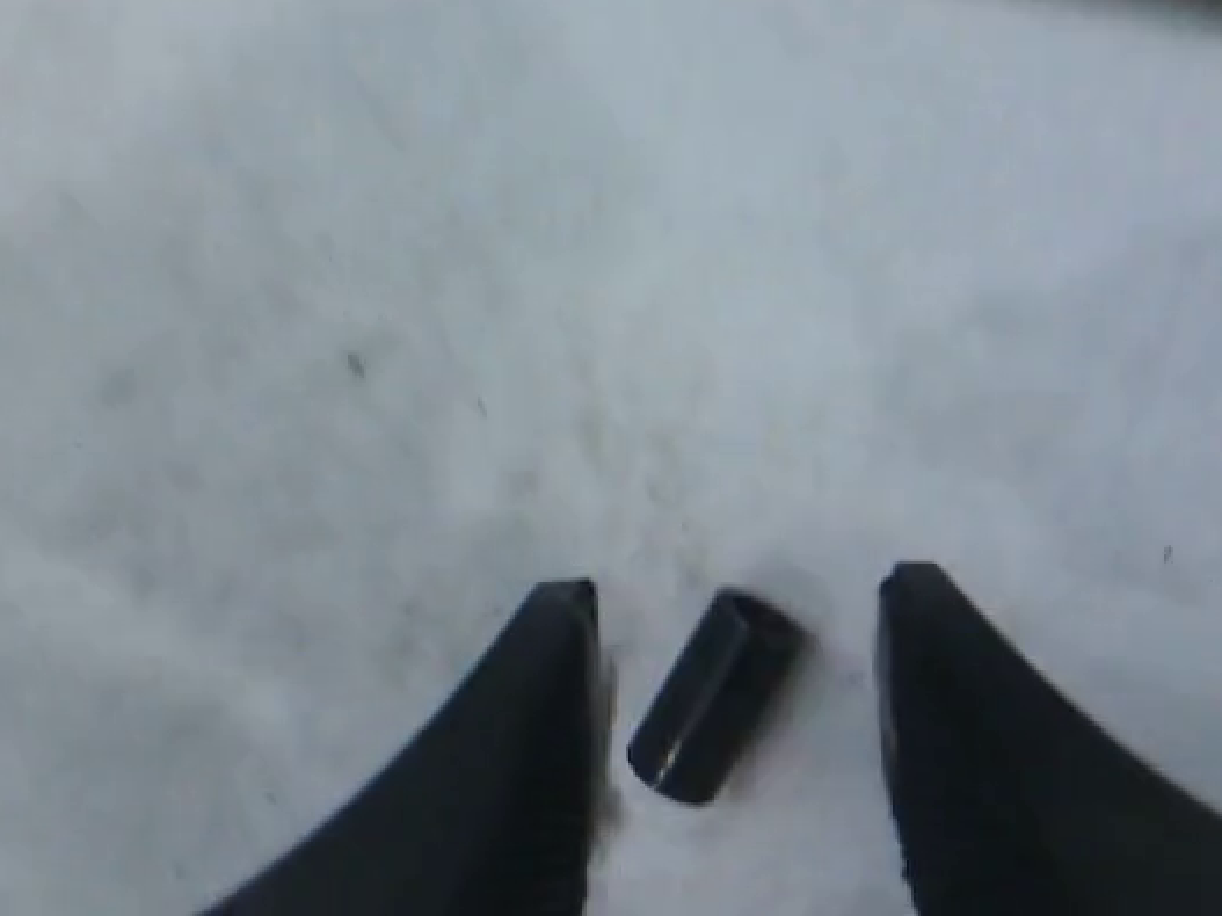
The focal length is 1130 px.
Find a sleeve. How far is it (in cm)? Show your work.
Location: (713, 696)
Opposite edges: (659, 791), (771, 604)
Size in the image = √((771 - 659)² + (791 - 604)²) = 218 px
Actual size ≈ 4.0 cm
Depth = focal length · actual size / size in the image = 1130 · 4.0 / 218 = 20.7 cm
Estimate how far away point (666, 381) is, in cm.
23.4
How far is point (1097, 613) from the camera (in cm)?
21.0
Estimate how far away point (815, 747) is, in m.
0.220
